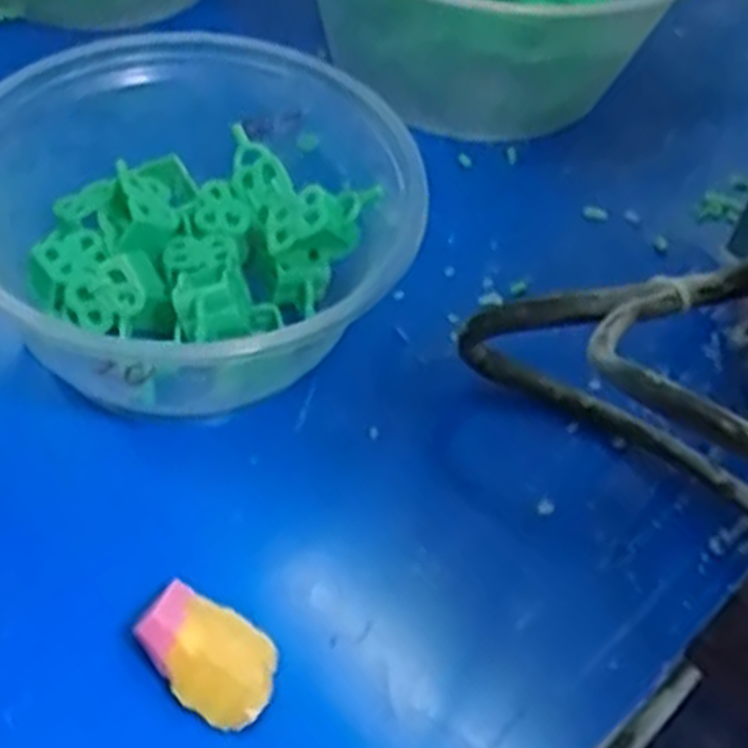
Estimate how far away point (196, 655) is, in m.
0.242
